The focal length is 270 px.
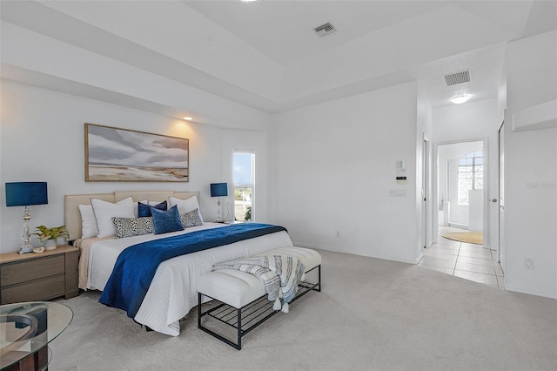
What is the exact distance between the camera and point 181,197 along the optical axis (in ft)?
15.9

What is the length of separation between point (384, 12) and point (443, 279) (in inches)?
140

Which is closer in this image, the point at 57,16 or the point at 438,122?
the point at 57,16

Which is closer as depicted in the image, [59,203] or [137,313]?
[137,313]

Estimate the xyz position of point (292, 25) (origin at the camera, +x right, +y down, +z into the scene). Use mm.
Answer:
(193, -2142, 3656)

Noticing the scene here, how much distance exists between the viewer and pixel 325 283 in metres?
3.54

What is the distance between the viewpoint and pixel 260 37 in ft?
12.9

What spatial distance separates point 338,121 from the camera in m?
5.21

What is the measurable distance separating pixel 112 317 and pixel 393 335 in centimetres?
263

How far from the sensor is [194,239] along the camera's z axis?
2.98 metres

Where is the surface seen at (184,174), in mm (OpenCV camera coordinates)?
(-1723, -200, 5020)

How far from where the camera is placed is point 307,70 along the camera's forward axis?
15.4ft

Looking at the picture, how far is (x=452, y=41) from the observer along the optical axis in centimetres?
342

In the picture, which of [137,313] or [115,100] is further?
[115,100]

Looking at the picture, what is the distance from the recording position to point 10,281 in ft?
9.02

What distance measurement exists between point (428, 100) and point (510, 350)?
4.50 meters

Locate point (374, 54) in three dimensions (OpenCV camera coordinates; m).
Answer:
(1.40, -1.91, 3.97)

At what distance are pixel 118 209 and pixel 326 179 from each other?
358cm

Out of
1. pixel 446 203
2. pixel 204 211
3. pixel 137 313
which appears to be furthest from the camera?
pixel 446 203

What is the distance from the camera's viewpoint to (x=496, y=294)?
3.18 meters

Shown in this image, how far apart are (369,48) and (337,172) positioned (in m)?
2.17

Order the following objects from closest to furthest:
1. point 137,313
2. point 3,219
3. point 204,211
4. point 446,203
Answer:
point 137,313 < point 3,219 < point 204,211 < point 446,203

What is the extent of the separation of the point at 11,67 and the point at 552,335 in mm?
5669
